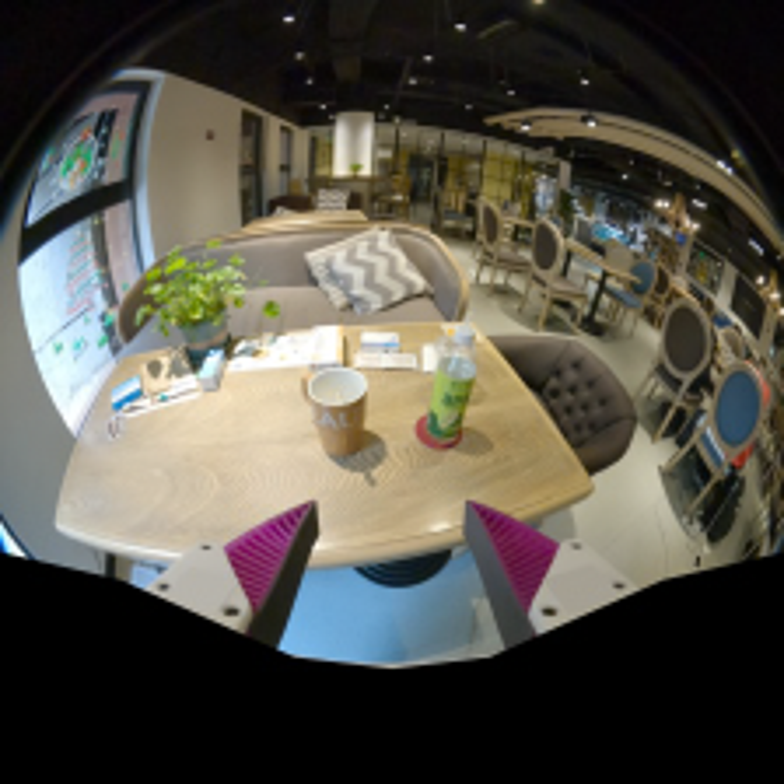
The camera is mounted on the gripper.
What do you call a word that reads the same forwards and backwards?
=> A palindrome
What's the camera depth reading for the brown paper cup @ x=337, y=411? Roughly is fine. Tell me briefly.
=> The depth is 0.43 m.
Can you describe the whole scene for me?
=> This is a café-like room with a dark ceiling dotted with small lights, and a wooden table in the foreground holding a cup, a bottle, a leafy plant and papers. Behind the table is a sofa with a zigzag-patterned cushion, and more tables and round-backed chairs stand to the right. A window is on the left, and two gripper jaws with purple ridged insides reach in from the bottom.
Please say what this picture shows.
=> A two-jawed gripper faces a wooden café table with a cup, a bottle, a potted plant and some papers on it.
Depth reading at the grey chair @ x=568, y=393? Roughly is fine. Tell me briefly.
=> I'd estimate 0.96 m.
Width across the brown paper cup @ x=337, y=411, please. Roughly is fine. Tell me briefly.
=> It measures about 0.07 m.
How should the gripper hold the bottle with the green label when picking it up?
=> Gently around its middle, kept upright
